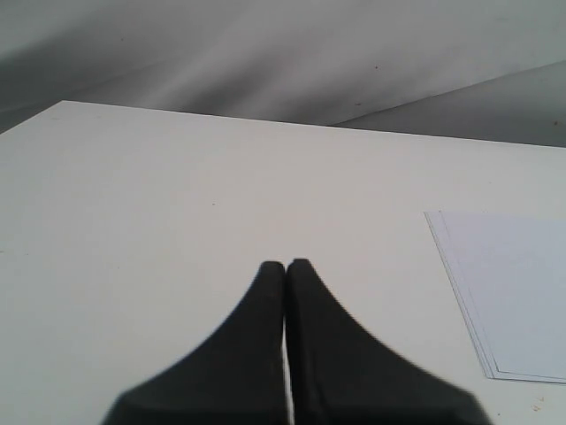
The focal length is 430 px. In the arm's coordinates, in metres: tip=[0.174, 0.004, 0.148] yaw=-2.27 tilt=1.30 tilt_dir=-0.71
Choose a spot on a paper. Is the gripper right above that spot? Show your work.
Paper: pixel (504, 261)
Spot straight below the gripper: below the image
Gap right in the image: about 0.222 m
Gap up in the image: about 0.226 m
Image right, in the arm's axes = (cos(yaw), sin(yaw)) = (cos(-2.27), sin(-2.27)) = (-0.644, -0.765)
Image up, in the arm's axes = (-sin(yaw), cos(yaw)) = (0.765, -0.644)
Move = gap right * image right + gap up * image up = 0.222 * (-0.644, -0.765) + 0.226 * (0.765, -0.644) = (0.030, -0.315) m
New position = tip + move = (0.174, 0.004) + (0.030, -0.315) = (0.204, -0.311) m
Distance to move = sqrt(0.030^2 + (-0.315)^2) = 0.316 m
Lined up (within 0.02 m)? 0.316 >= 0.02, so no
